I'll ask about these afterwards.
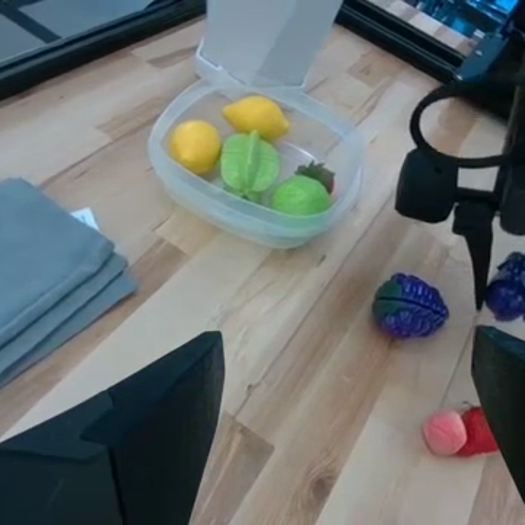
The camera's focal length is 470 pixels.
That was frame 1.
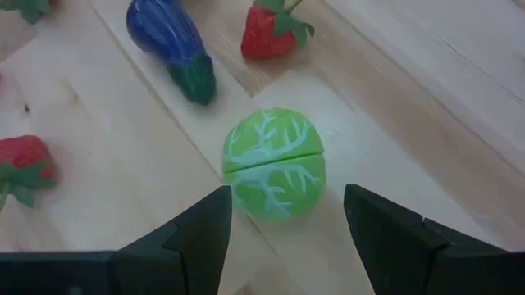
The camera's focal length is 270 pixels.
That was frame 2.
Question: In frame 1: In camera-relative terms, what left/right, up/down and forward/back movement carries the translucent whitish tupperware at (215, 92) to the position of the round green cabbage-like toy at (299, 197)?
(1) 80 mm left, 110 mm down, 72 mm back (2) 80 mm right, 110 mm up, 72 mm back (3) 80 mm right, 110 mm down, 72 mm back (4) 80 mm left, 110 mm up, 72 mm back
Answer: (3) 80 mm right, 110 mm down, 72 mm back

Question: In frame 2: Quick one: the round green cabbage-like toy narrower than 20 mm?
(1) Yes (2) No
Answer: (2) No

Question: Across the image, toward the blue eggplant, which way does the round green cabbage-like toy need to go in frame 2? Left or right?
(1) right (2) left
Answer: (2) left

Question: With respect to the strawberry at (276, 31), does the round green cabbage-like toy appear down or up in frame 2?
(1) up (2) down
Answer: (2) down

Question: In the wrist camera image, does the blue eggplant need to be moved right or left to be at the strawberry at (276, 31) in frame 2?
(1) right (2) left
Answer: (1) right

